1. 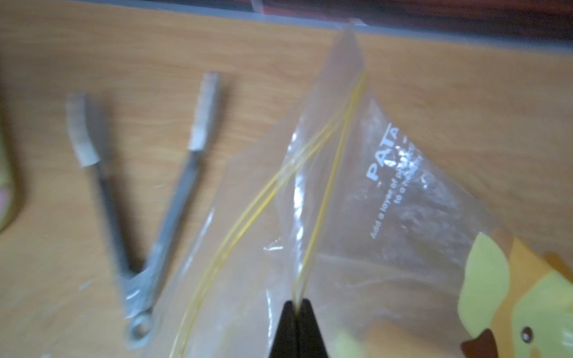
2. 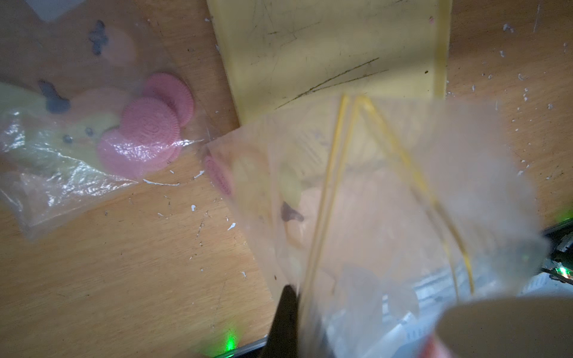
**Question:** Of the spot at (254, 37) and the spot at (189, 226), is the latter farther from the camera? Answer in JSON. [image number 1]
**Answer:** {"value": false}

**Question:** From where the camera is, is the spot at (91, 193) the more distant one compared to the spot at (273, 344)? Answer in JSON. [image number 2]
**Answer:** {"value": true}

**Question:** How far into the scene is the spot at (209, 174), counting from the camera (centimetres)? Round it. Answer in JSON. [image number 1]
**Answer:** {"value_cm": 25}

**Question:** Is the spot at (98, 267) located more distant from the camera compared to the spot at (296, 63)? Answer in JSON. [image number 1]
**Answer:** {"value": false}

